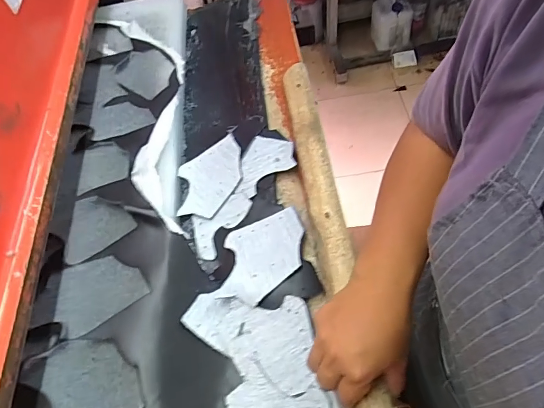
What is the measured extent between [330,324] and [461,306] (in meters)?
0.13

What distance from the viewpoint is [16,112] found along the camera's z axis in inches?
19.94

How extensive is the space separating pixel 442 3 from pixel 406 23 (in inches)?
6.55

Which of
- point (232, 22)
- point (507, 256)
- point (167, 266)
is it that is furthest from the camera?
point (232, 22)

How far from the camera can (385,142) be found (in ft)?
5.87

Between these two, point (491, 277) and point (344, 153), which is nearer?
point (491, 277)

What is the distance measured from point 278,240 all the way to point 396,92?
63.85 inches

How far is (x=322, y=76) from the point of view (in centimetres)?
211.0

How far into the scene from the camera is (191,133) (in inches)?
26.45

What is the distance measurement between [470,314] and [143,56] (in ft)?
2.29

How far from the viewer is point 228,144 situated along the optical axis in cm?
61.4

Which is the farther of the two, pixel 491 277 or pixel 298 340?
pixel 298 340

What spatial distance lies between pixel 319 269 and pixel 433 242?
21.1 centimetres

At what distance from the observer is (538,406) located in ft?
0.70

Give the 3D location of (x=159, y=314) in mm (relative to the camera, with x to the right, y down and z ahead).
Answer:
(-132, 130, 473)

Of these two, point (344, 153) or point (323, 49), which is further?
point (323, 49)

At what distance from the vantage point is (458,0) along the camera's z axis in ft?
5.92

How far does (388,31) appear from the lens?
1927 mm

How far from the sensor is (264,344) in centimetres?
45.3

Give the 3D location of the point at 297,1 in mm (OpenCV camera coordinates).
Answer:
(130, -1038, 2070)

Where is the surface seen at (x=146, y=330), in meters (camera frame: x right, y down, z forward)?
(-0.144, 0.145, 0.464)

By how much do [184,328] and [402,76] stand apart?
1.80 m

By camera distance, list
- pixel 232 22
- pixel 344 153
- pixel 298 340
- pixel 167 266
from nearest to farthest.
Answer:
pixel 298 340, pixel 167 266, pixel 232 22, pixel 344 153
